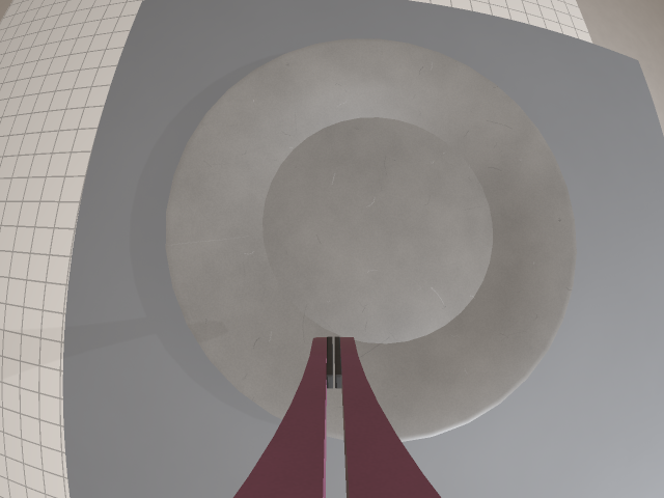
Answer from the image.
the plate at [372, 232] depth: 202 mm
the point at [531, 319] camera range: 185 mm
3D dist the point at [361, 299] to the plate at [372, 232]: 35 mm
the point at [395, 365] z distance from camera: 184 mm
